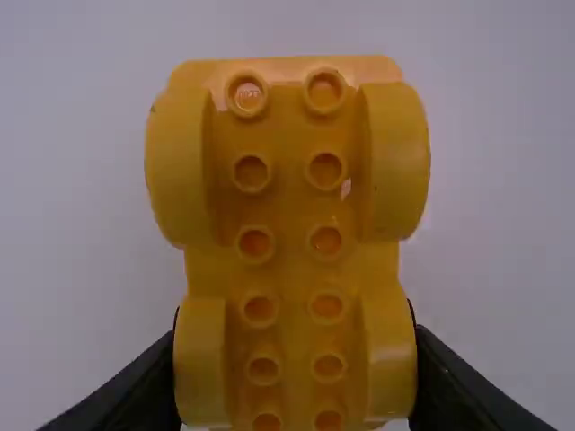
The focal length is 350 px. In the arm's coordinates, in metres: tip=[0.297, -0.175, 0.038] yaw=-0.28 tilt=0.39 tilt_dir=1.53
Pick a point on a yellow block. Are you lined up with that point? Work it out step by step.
Yellow block: at (288, 163)
Spot straight below the gripper: (297, 346)
Gap right in the image ≈ 0.000 m
Gap up in the image ≈ 0.048 m
Image right, in the arm's axes = (cos(yaw), sin(yaw)) = (cos(-0.28), sin(-0.28)) = (0.961, -0.276)
Image up, in the arm's axes = (-sin(yaw), cos(yaw)) = (0.276, 0.961)
Move = gap right × image right + gap up × image up = 0.000 × (0.961, -0.276) + 0.048 × (0.276, 0.961) = (0.013, 0.046) m
Target = tip + move = (0.297, -0.175) + (0.013, 0.046) = (0.310, -0.129) m
Length of the move = √(0.013² + 0.046²) = 0.048 m
Lined up (within 0.02 m)? 0.048 ≥ 0.02, so no
